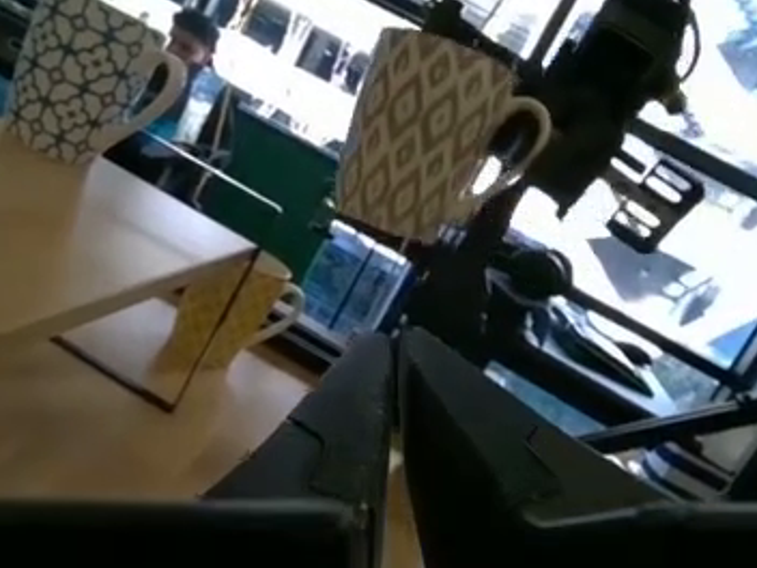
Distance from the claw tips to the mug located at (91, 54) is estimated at 40.0 cm.
